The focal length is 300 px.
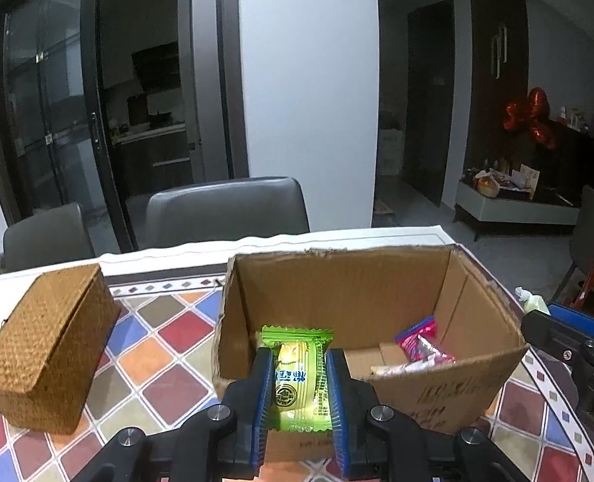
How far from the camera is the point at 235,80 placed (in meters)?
1.116

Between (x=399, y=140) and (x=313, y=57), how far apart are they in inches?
96.70

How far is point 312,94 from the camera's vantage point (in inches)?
46.46

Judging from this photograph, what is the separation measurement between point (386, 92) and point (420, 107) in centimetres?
48.5

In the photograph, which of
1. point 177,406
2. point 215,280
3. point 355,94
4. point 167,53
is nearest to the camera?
point 177,406

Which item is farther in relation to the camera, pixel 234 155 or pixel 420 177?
pixel 420 177

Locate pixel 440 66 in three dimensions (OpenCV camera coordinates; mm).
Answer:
(1327, -1713, 2268)

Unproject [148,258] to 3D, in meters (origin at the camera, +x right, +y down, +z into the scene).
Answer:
(-0.316, 0.030, 0.584)

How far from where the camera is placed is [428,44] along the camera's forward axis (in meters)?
2.350

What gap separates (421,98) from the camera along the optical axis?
276.6 centimetres

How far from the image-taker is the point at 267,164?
1310mm

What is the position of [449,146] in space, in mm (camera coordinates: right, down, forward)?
(1357, -901, 2370)

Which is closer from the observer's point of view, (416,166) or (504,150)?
(504,150)

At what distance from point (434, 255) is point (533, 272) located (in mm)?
2128

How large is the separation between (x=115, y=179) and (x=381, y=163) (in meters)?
2.869

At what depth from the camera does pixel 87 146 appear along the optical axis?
123.3 cm

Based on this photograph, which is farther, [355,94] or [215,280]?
[355,94]

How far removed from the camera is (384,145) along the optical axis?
3.272 meters

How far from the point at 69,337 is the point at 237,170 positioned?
111.6 centimetres

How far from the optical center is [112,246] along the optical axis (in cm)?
152.6

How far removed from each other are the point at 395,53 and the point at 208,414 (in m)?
3.734

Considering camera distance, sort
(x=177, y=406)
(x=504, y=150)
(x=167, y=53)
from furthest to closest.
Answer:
1. (x=167, y=53)
2. (x=504, y=150)
3. (x=177, y=406)

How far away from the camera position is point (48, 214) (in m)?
0.648
